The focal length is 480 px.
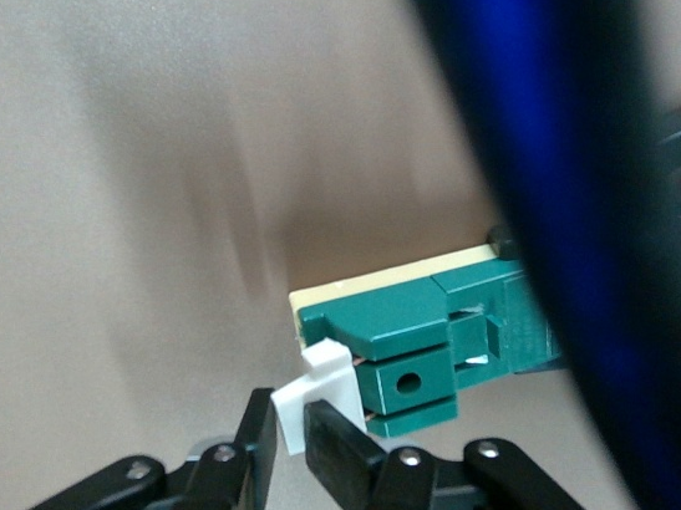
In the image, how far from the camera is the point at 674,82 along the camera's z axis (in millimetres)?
197

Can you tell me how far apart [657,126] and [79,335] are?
23.9 centimetres

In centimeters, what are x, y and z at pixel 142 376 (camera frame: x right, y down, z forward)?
(-7.8, 4.8, 18.7)

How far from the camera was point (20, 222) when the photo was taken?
161 mm

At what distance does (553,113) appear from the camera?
0.611 feet

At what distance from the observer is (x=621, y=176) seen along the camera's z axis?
19.0 cm

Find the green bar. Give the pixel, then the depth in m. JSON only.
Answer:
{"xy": [423, 340], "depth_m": 0.157}

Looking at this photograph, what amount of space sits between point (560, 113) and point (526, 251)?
5.5cm

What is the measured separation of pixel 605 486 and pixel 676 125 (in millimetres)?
188

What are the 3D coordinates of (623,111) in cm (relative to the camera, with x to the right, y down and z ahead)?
(11.1, -5.7, 19.1)

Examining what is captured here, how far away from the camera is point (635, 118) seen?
0.191 meters

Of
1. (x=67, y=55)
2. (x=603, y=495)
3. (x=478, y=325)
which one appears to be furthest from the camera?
(x=603, y=495)

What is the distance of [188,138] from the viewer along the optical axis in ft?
0.541

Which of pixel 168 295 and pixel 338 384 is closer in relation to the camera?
pixel 338 384

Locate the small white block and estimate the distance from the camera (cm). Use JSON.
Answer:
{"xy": [321, 382], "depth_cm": 15.2}

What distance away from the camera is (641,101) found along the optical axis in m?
0.193

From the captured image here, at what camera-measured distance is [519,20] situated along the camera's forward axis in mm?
175

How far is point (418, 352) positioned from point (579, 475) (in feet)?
0.519
